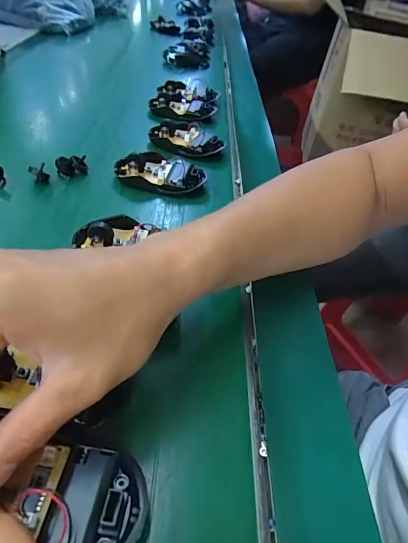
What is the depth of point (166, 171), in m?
0.384
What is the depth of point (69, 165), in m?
0.381
